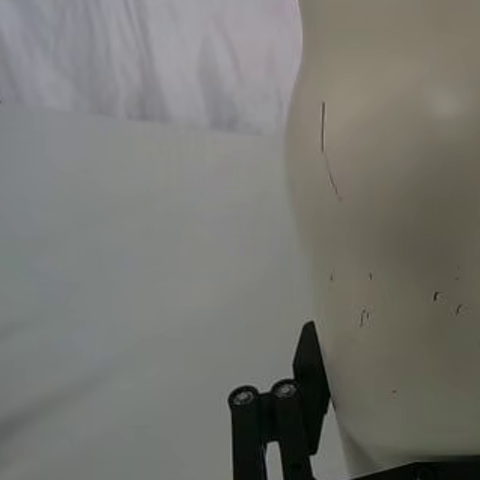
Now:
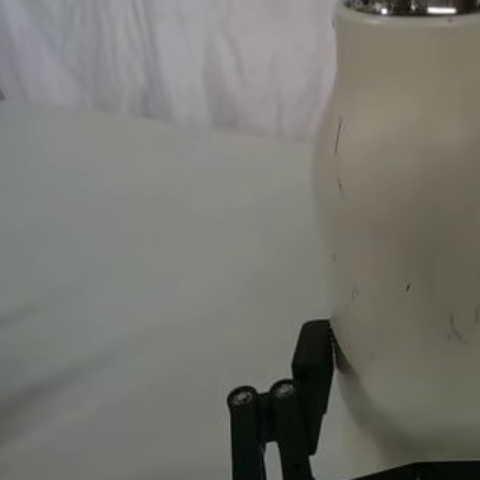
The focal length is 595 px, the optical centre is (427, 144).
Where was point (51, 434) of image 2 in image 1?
[15, 477]
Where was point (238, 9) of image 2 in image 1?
[232, 3]
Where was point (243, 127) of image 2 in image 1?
[241, 126]
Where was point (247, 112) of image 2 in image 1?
[245, 111]
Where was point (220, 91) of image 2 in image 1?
[216, 89]
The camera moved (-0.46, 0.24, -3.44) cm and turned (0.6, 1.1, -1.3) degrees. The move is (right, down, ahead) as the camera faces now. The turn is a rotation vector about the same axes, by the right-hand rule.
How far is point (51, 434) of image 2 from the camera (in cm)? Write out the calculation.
Same point in image 1: (15, 477)
Lens distortion: too large to triangulate
Depth ~ 28.3 cm
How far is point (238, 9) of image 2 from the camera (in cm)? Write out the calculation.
Same point in image 1: (232, 3)
Lens distortion: small
With the camera's turn undone = (232, 3) rotated by (-0.6, -1.1, 1.3) degrees = (223, 4)
Parallax in x = 223 - 238 = -15 px
Pixels from centre = 223 - 427 = -204 px
Depth = (focal length * move right - pixels from centre * move ahead) / parallax = (595 * (-0.46) - (-204) * (-3.44)) / (-15) = (-273.7 - 701.76) / (-15) = -975.46 / (-15) = 65.0 cm
